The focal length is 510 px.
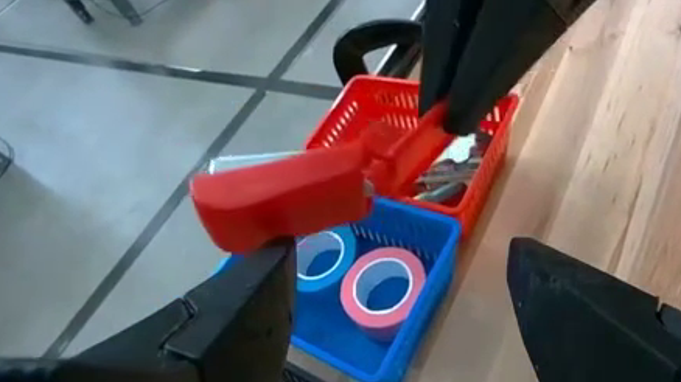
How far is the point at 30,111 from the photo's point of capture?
9.522 feet

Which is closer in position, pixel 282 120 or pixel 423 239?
pixel 423 239

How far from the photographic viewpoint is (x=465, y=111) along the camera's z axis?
0.371ft

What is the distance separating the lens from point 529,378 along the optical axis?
29.7cm

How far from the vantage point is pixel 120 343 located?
6.4 cm

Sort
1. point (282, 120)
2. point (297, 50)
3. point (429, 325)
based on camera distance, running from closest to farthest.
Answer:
point (429, 325), point (282, 120), point (297, 50)

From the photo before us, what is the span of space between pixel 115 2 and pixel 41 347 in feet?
7.272

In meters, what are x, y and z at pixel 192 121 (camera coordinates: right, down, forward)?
(-0.645, -0.302, 2.216)

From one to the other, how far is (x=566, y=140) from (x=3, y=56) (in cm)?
427.5

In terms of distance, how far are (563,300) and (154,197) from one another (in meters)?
2.023

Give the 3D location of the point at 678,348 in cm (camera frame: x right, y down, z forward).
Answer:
(4.1, 1.9, 6.0)

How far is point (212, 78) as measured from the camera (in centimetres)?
239.3

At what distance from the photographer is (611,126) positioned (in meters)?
0.387

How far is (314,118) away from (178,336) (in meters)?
1.842

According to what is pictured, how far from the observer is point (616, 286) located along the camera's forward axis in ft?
0.256

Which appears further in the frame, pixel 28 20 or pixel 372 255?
pixel 28 20

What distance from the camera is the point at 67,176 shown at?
2312mm

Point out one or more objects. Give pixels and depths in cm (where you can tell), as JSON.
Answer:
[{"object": "red stapler", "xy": [279, 196], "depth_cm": 10.6}, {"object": "blue basket", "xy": [426, 247], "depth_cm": 35.2}, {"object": "blue roll", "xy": [307, 281]}]
